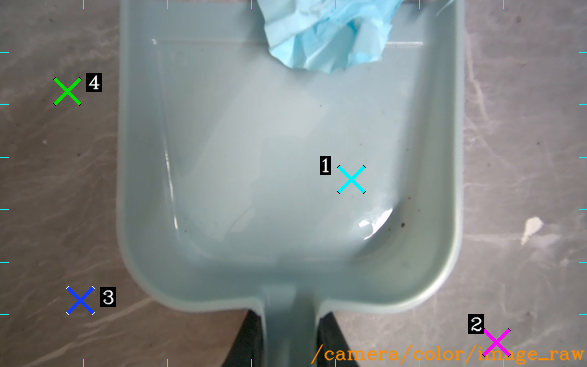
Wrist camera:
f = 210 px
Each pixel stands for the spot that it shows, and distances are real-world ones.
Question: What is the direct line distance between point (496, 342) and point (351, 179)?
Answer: Around 10.4 cm.

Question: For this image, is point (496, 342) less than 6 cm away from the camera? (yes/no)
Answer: No.

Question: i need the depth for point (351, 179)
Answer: Around 9.6 cm.

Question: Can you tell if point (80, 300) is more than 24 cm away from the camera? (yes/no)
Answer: No.

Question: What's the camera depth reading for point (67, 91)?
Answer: Around 9.2 cm.

